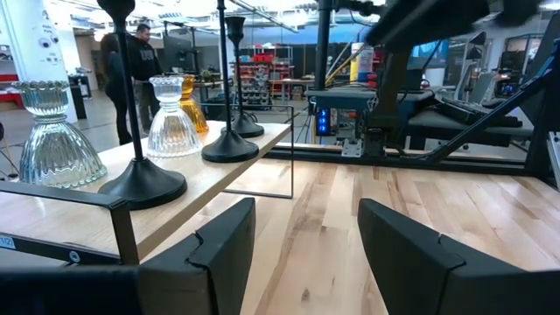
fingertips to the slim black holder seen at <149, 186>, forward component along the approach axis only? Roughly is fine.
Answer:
12 cm
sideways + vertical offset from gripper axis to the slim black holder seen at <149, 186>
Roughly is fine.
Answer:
12 cm to the left; 5 cm down
